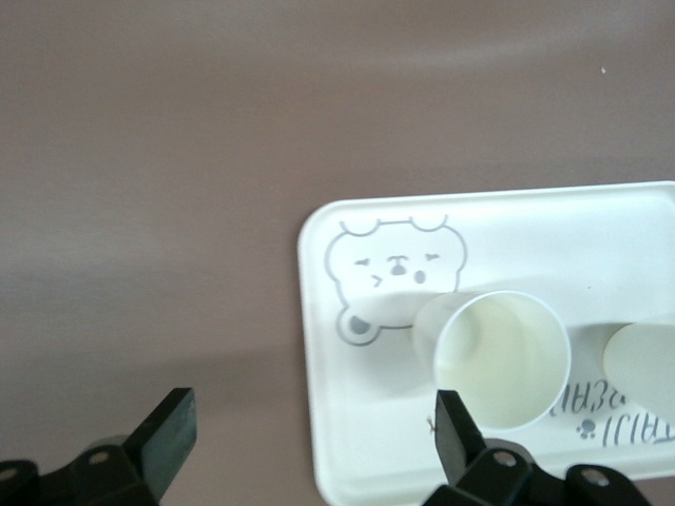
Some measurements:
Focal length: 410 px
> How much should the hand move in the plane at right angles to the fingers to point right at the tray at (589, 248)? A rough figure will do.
Slide 20 cm to the right and 6 cm up.
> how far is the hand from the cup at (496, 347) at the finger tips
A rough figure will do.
That's about 18 cm.
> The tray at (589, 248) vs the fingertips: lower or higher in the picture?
In the picture, the tray at (589, 248) appears higher than the fingertips.
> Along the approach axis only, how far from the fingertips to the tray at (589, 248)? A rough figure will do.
15 cm along the approach axis.
